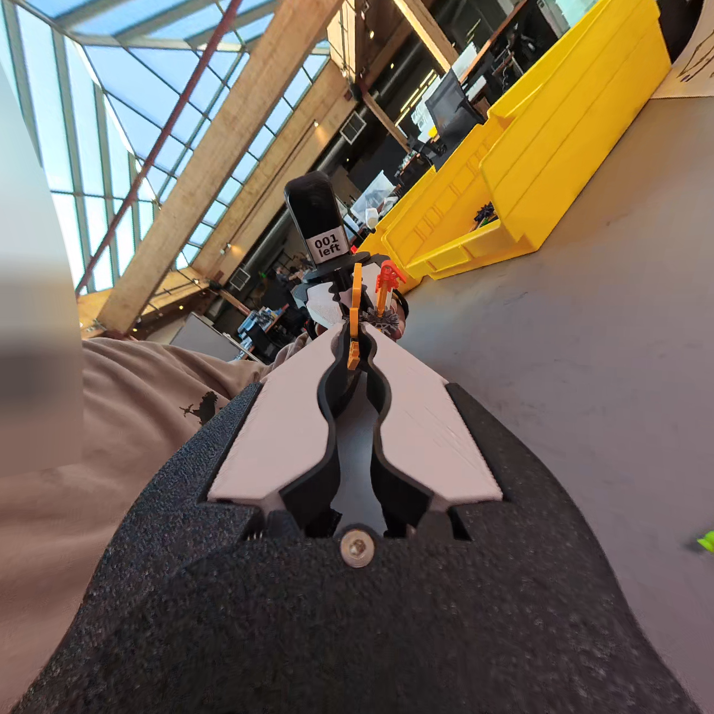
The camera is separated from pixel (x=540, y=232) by 11.3 inches.
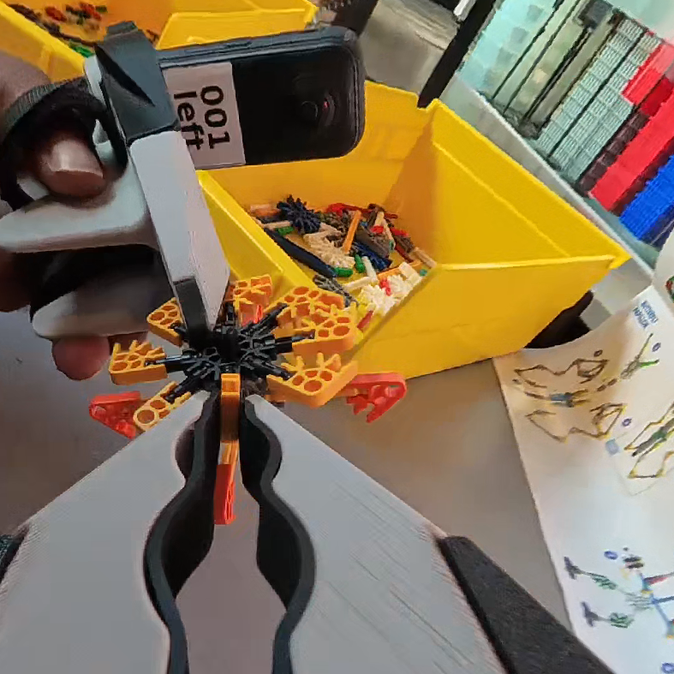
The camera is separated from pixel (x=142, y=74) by 8.3 inches.
